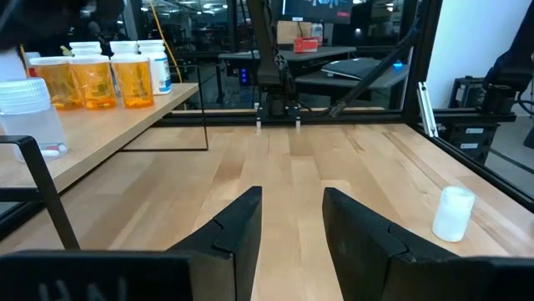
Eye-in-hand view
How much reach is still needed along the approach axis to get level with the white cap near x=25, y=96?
approximately 13.5 cm
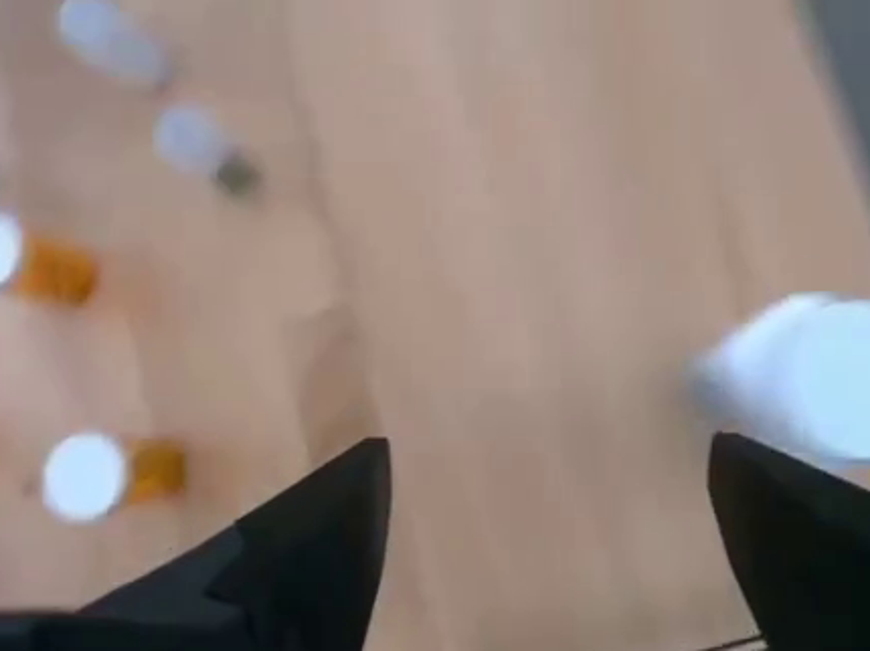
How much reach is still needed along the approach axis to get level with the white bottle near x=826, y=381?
approximately 4.9 cm
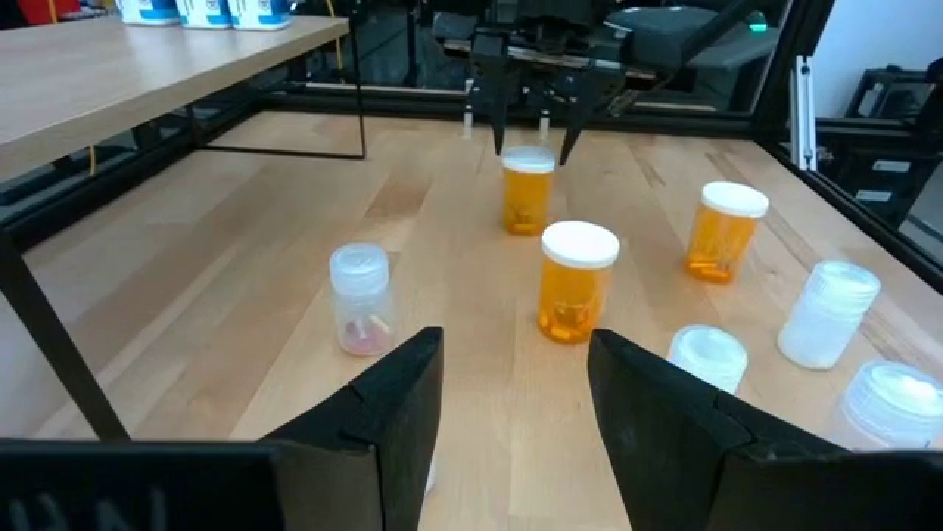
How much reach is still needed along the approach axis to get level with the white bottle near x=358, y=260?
approximately 15.4 cm
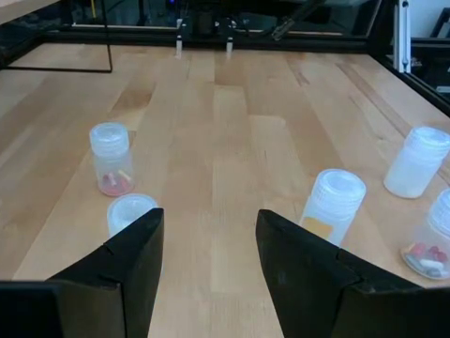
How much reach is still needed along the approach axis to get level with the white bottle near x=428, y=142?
approximately 15.1 cm
